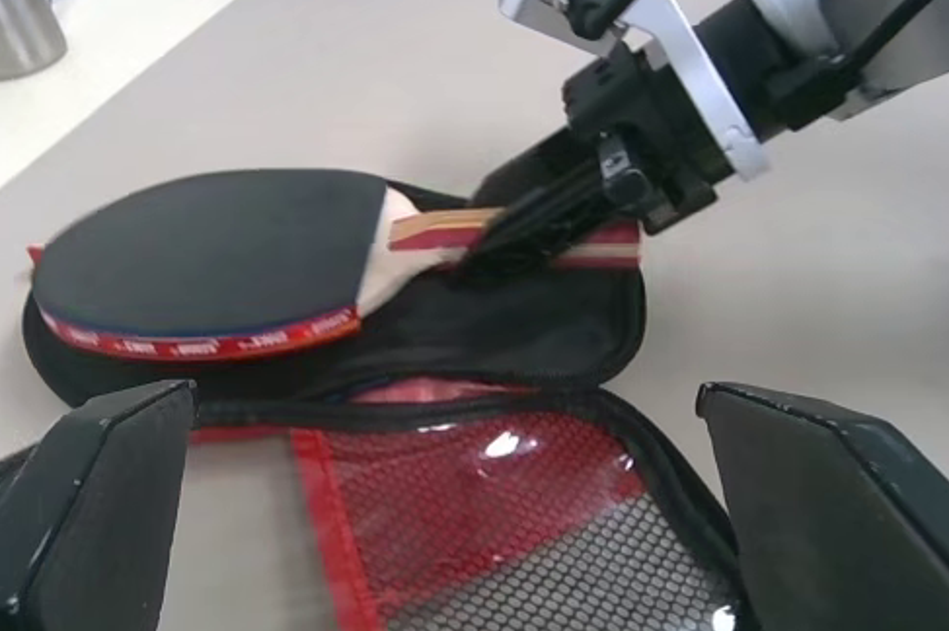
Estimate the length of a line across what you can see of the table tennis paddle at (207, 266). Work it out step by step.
Real size ~ 18.6 cm
Opposite edges: (35, 276), (463, 252)
Size in the image = sqrt((463 - 35)**2 + (276 - 252)**2) = 429 px
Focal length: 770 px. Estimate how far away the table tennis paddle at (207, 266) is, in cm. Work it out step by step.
Depth = focal length * real size / size in the image = 770 * 18.6 / 429 = 33.4 cm
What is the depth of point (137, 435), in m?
0.08
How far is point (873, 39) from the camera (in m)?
0.23
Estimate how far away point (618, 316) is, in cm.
28.7
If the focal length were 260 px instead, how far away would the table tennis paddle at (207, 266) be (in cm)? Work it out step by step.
Depth = focal length * real size / size in the image = 260 * 18.6 / 429 = 11.3 cm
